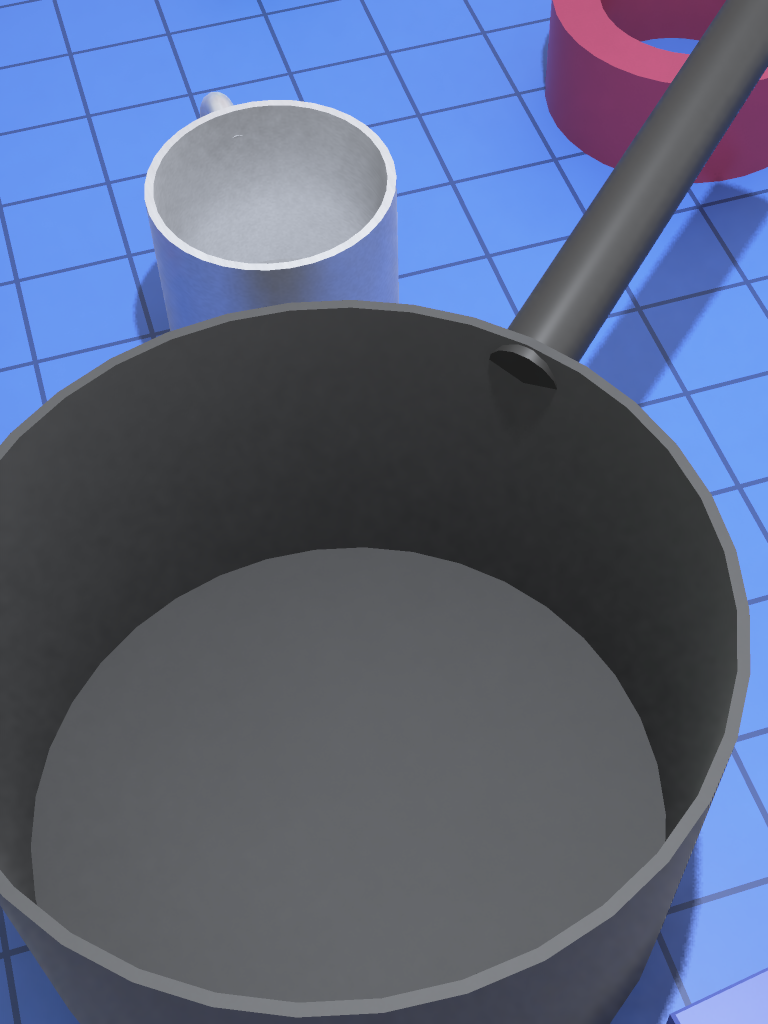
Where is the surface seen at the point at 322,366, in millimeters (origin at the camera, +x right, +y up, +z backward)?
(-18, 42, -444)

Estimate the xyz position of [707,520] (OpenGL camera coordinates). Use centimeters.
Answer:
(8.0, -0.2, -38.2)

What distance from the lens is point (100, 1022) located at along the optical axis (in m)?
0.37

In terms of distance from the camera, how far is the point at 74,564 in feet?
1.48

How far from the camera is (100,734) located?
47.3cm

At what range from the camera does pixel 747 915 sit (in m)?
0.44

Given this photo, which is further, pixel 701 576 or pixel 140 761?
pixel 140 761

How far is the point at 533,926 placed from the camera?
43.4 centimetres

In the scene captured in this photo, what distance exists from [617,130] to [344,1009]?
16.05 inches

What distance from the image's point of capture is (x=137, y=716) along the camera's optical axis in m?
0.48

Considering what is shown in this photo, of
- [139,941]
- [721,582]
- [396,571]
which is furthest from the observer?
[396,571]

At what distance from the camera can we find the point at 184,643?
49.2 centimetres

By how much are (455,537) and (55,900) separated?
16.7 centimetres

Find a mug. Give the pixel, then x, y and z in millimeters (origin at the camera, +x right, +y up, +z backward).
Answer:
[271, 210], at (-42, 113, -575)

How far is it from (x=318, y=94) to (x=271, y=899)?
1.197ft

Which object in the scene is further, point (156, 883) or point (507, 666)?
point (507, 666)

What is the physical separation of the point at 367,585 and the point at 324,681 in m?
0.04

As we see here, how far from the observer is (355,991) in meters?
0.42
